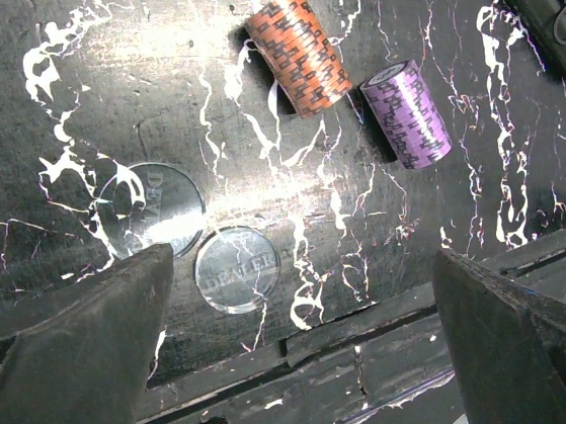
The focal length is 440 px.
Prompt: which one is more distant the point at (432, 91) or the point at (94, 143)
Response: the point at (432, 91)

Prompt: Is the point at (523, 110) or is the point at (301, 200) the farther one from the camera?
Response: the point at (523, 110)

Prompt: What is the depth value of the point at (553, 2)? A rough figure will do.
Response: 33cm

Prompt: Depth to the point at (311, 155), please. A rough figure will do.
Response: 31cm

